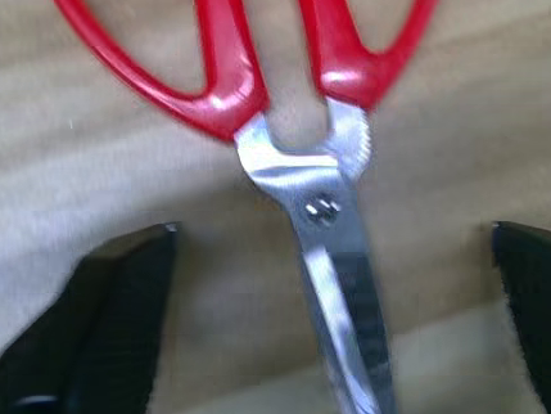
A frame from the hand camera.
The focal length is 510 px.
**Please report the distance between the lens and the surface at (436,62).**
I'd say 105 mm.

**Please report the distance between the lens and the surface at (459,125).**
I'd say 105 mm.

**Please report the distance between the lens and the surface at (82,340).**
I'd say 64 mm.

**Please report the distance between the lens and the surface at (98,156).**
I'd say 104 mm.

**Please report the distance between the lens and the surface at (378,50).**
I'd say 104 mm.

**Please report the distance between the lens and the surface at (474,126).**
I'd say 106 mm.

